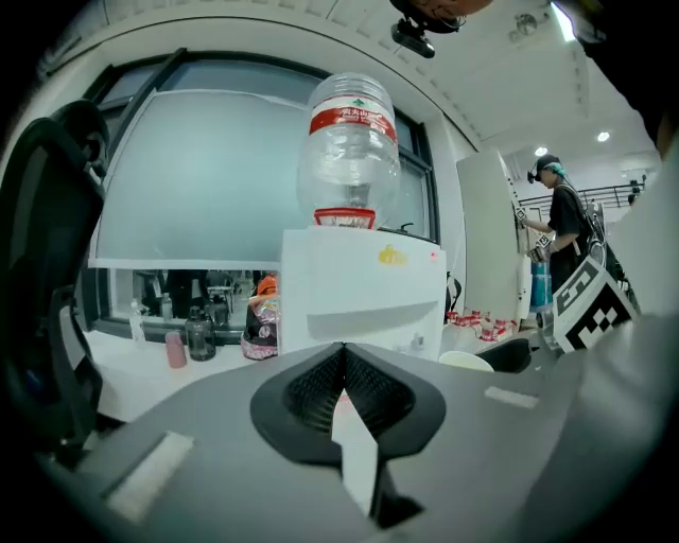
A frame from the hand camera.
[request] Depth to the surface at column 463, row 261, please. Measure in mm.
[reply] 1130 mm.
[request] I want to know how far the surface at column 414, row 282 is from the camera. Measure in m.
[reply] 0.23 m.
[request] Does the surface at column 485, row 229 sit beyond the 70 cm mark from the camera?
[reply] Yes.
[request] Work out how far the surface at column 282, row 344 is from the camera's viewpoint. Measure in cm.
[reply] 16 cm.
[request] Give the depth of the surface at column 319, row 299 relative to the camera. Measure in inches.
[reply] 7 in.
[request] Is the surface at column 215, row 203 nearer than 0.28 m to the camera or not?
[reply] No.
